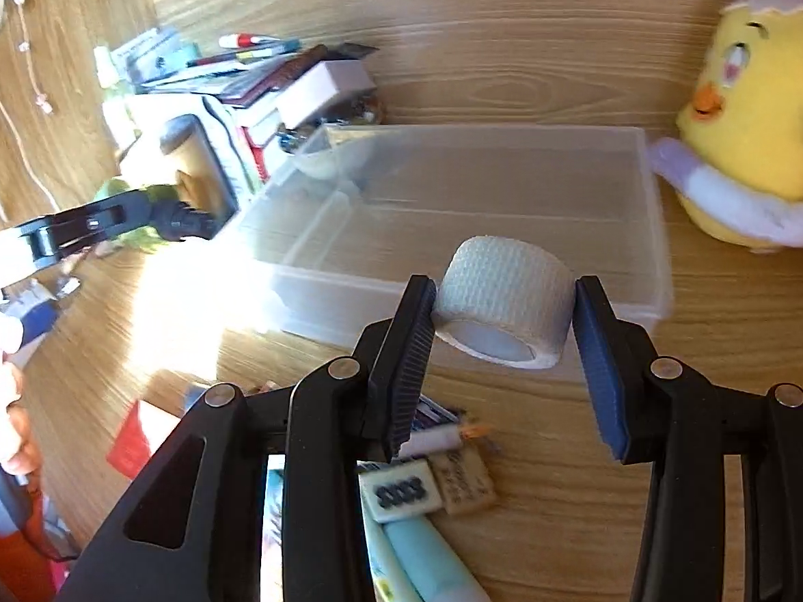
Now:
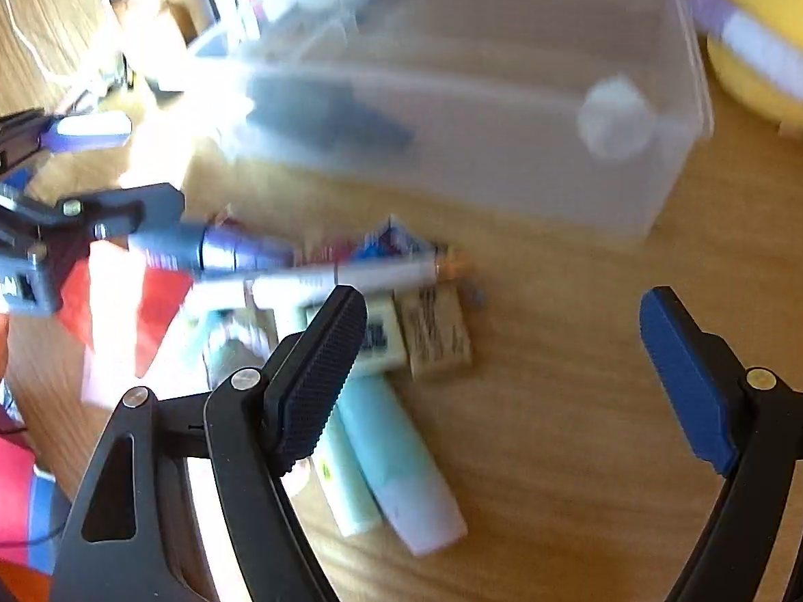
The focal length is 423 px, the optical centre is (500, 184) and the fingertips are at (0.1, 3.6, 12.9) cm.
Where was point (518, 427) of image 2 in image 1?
[539, 545]
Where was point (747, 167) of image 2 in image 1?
[723, 295]
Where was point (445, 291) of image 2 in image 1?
[468, 449]
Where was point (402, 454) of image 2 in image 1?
[447, 571]
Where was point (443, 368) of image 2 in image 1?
[473, 507]
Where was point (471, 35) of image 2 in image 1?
[464, 205]
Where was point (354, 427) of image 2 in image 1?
[406, 556]
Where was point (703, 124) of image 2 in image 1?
[665, 307]
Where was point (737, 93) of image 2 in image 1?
[708, 232]
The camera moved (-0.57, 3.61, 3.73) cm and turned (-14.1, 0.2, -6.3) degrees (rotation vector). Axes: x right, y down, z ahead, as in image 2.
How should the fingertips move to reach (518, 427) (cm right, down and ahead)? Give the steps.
In image 1: (539, 545)
Lens distortion: too large to triangulate
Estimated depth: about 13.5 cm
Right of the camera: about 0.6 cm
Down from the camera: about 8.8 cm
Offset = (right, down, depth) - fingertips = (0.6, 8.8, 13.5) - (0.1, 3.6, 12.9) = (0.5, 5.2, 0.6) cm
Between the fingers? no
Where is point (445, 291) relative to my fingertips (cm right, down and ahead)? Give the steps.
In image 1: (468, 449)
Lens distortion: too large to triangulate
Estimated depth: about 15.9 cm
Right of the camera = (x - centre x) * depth / focal length = (445 - 500) * 15.9 / 423 = -2.1 cm
Down from the camera = (y - centre y) * depth / focal length = (291 - 184) * 15.9 / 423 = 4.0 cm
Offset = (right, down, depth) - fingertips = (-2.1, 4.0, 15.9) - (0.1, 3.6, 12.9) = (-2.2, 0.4, 3.0) cm
Between the fingers? no
